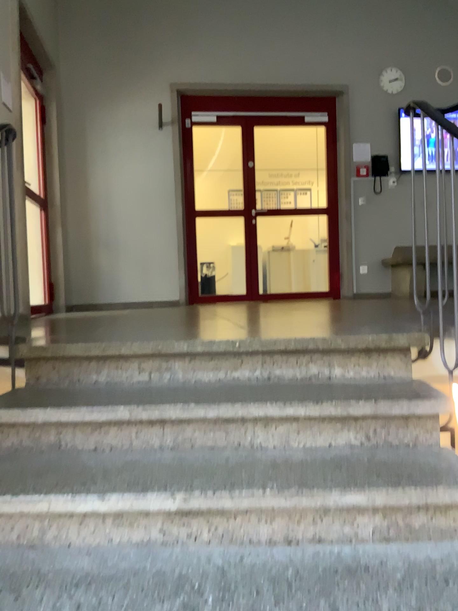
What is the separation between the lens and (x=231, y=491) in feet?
4.69

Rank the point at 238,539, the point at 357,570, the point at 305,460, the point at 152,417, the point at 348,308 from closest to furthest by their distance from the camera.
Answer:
the point at 357,570, the point at 238,539, the point at 305,460, the point at 152,417, the point at 348,308

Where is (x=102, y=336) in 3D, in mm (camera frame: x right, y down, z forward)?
(-547, 164, 2229)

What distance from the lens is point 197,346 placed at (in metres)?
2.00

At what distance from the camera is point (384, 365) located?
1968mm

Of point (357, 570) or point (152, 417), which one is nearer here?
point (357, 570)

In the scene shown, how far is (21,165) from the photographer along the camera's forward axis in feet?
7.58

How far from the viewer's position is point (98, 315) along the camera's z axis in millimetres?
2998

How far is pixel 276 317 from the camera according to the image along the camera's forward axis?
251 centimetres

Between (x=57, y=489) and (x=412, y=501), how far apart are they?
0.98 metres

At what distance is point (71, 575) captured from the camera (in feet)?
4.17

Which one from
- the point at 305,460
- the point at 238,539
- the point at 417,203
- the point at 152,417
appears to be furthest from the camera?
the point at 417,203

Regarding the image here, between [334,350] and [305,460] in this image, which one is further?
[334,350]

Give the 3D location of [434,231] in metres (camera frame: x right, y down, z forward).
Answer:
(0.78, -0.26, 1.94)

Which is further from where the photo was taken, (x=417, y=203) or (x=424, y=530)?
(x=417, y=203)

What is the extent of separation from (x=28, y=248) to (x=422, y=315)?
68.0 inches

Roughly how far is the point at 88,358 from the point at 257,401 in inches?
29.0

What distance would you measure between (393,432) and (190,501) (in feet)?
2.35

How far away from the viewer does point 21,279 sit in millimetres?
2240

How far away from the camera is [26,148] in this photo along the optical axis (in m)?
3.36

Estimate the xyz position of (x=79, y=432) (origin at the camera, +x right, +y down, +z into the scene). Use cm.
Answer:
(-51, 46, 175)

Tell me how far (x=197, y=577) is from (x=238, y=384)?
80 centimetres

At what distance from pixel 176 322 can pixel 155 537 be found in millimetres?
1424
